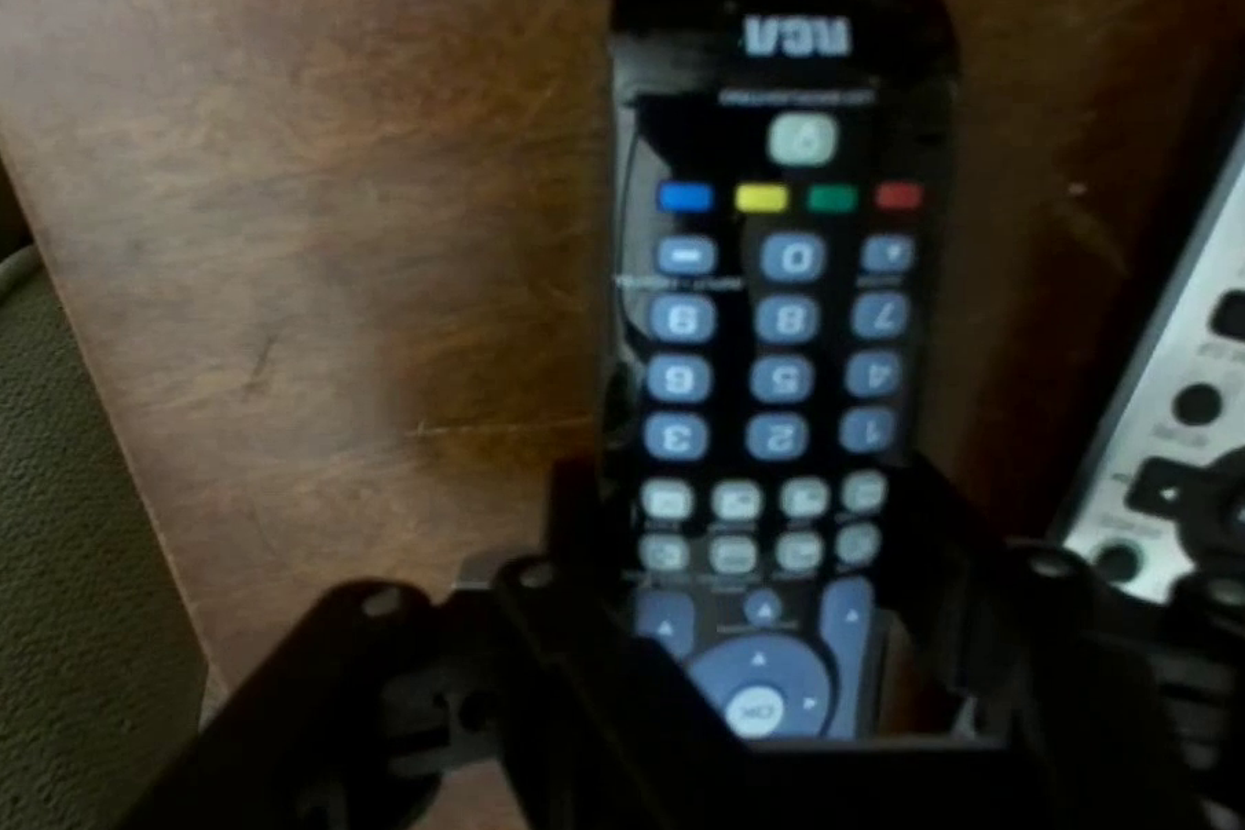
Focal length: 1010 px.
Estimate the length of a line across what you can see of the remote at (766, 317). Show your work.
True size ≈ 4.4 cm
Endpoints: (610, 314), (924, 322)
Size in pixels = √((924 − 610)² + (322 − 314)²) = 314 px
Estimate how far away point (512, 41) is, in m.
0.154
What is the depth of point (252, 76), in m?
0.154
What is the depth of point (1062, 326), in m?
0.173
